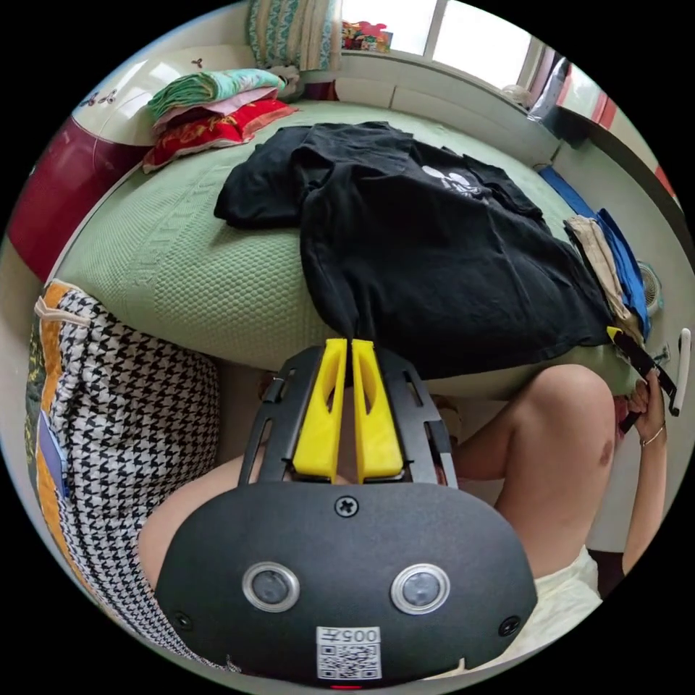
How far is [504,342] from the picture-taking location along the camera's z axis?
0.229 m

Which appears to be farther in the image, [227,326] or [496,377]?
[496,377]

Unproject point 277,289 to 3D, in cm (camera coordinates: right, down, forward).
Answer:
(-8.5, -7.4, 22.3)

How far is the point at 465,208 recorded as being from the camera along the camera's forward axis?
232mm

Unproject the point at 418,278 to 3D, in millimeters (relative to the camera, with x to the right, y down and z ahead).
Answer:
(81, -88, 226)

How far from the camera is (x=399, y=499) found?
0.159 ft

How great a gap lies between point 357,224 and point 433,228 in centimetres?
10.4

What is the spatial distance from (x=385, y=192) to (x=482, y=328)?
0.214 meters

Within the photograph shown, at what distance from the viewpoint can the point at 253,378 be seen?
673 millimetres

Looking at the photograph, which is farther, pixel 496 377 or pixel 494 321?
pixel 496 377

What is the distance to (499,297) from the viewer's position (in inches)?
8.97

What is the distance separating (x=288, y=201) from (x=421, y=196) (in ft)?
0.602

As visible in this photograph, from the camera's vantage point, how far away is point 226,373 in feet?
2.158

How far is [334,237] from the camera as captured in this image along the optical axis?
0.221 metres

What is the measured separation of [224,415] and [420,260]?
0.744 m

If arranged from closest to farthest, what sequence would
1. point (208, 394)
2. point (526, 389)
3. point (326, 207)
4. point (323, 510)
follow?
point (323, 510)
point (326, 207)
point (526, 389)
point (208, 394)

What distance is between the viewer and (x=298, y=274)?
0.225m

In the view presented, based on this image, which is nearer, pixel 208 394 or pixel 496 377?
pixel 496 377

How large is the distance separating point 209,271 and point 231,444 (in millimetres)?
625

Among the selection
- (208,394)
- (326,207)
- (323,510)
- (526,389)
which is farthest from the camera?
(208,394)

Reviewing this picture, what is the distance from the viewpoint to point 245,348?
24.6 centimetres

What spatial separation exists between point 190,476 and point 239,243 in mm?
606

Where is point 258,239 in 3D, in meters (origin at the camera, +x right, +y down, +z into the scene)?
(-0.125, -0.153, 0.235)
